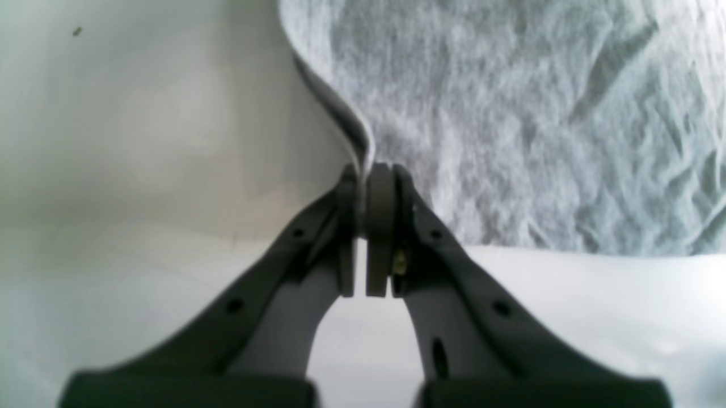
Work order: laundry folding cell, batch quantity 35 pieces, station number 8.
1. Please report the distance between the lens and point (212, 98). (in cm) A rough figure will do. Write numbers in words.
ten centimetres
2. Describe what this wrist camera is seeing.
A black two-fingered gripper reaches in from the bottom of the view, with its tips at the edge of a piece of grey fabric. The fabric lies across the upper middle and right of the view, on a pale, smooth surface. The left side of the view is mostly bare surface.
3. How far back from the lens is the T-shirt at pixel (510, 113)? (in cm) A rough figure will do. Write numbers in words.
fourteen centimetres
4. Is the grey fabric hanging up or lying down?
It is lying down on the surface.
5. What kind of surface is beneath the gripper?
A pale, smooth, flat surface
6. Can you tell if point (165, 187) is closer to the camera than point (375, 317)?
yes
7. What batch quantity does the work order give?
35 pieces
